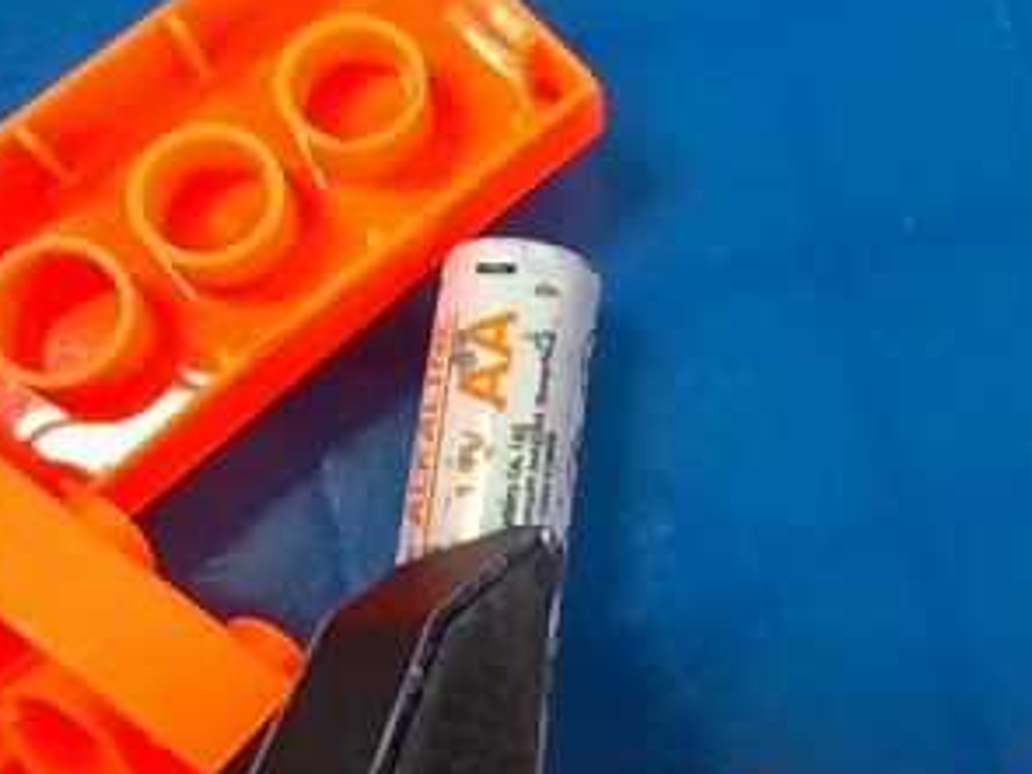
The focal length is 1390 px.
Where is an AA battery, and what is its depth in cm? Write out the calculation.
Pixel: (495, 411)
Edge pixels: (426, 393), (582, 416)
Span in the image = sqrt((582 - 426)^2 + (416 - 393)^2) = 158 px
Physical span ≈ 1.3 cm
Depth = focal length * physical span / span in the image = 1390 * 1.3 / 158 = 11.4 cm
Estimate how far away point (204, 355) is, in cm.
11.8
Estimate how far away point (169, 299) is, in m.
0.118
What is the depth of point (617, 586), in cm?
12.6
